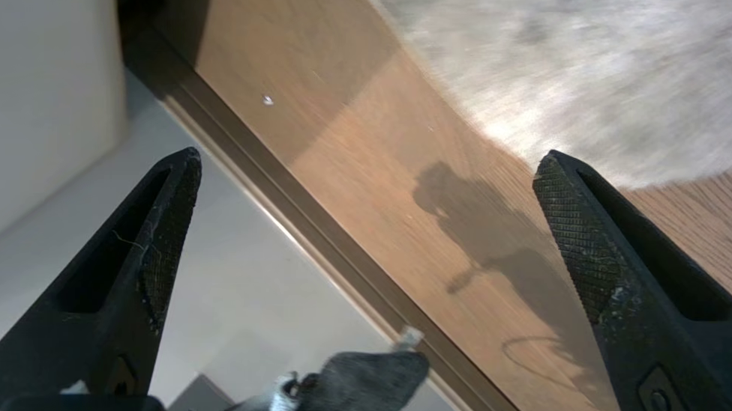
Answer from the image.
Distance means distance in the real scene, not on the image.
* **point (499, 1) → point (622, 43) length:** 8.4 cm
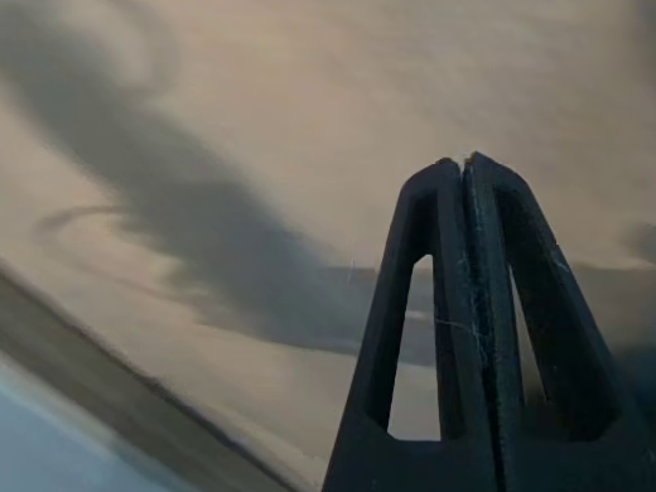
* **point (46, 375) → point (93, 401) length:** 5.3 cm
